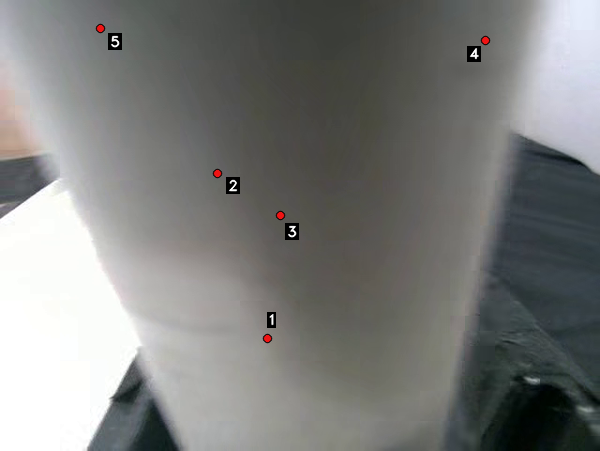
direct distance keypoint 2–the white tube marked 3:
0.9 cm
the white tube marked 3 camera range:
4.7 cm
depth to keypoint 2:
4.6 cm
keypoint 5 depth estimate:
4.1 cm
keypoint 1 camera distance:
5.5 cm
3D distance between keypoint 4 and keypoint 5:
4.5 cm
